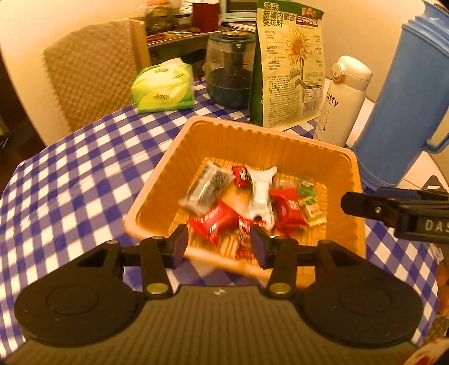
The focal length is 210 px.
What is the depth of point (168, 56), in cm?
97.9
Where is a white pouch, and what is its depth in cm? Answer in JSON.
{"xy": [261, 194], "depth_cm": 28.3}
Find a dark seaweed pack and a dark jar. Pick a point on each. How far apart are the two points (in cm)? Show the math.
Dark seaweed pack: pixel (206, 188), depth ≈ 29.2 cm
Dark jar: pixel (229, 70), depth ≈ 37.6 cm
Offset in the image plane ≈ 22.9 cm
Depth offset = 37.6 − 29.2 = 8.4 cm
Distance = √(offset in the image plane² + depth offset²) = √(22.9² + 8.4²) = 24.4 cm
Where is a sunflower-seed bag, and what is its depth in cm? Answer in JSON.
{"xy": [289, 64], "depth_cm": 34.1}
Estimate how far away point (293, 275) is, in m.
0.07
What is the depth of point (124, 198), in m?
0.31
